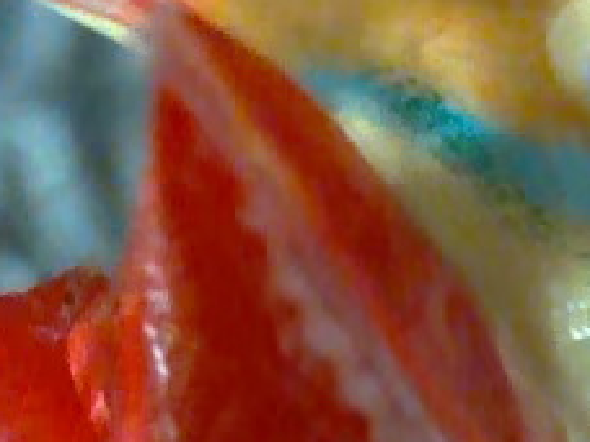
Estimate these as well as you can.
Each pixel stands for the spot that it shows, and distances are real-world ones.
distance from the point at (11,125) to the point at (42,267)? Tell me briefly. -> Straight line: 0.03 m.
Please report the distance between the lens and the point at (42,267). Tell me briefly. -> Around 0.16 m.
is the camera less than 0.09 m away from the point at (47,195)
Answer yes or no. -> no
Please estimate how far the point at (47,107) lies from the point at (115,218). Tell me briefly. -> Best guess: 0.02 m.
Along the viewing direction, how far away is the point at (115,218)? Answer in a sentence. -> I'd estimate 0.15 m.
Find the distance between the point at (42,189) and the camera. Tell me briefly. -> Maybe 0.16 m.
